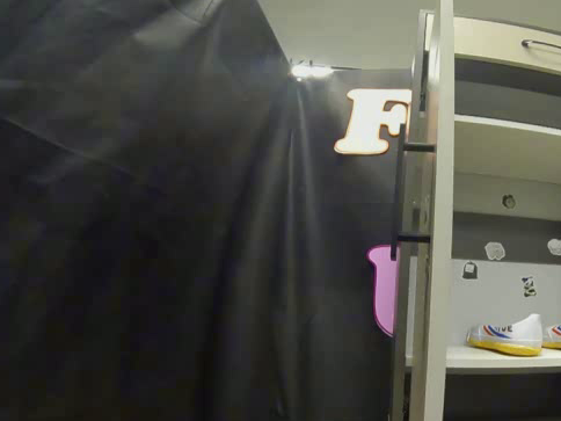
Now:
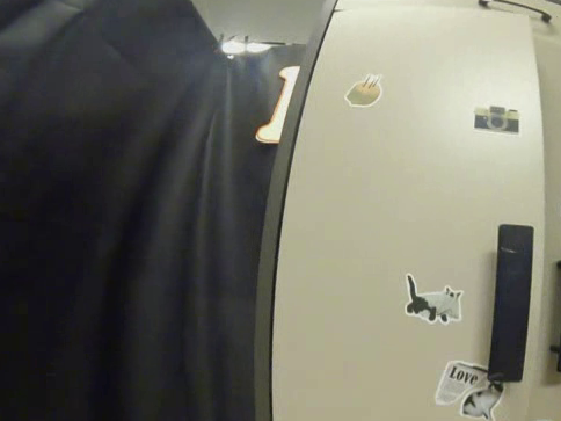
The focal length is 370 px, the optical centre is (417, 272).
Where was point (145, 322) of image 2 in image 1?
[244, 302]
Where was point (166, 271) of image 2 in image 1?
[261, 259]
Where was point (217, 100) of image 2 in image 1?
[293, 115]
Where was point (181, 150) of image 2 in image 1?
[269, 156]
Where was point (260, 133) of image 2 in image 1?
[337, 145]
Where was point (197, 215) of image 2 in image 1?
[285, 213]
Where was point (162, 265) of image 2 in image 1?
[258, 253]
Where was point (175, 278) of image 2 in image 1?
[268, 266]
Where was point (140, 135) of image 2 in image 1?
[242, 139]
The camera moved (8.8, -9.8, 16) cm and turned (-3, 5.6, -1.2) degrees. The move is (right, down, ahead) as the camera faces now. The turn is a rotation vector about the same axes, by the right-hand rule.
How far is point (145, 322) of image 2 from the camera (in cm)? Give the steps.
Match in image 1: (244, 302)
Lens distortion: too large to triangulate
Depth by eye ~ 66.3 cm
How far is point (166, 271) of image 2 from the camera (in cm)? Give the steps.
Match in image 1: (261, 259)
Lens distortion: too large to triangulate
Depth by eye ~ 74.8 cm
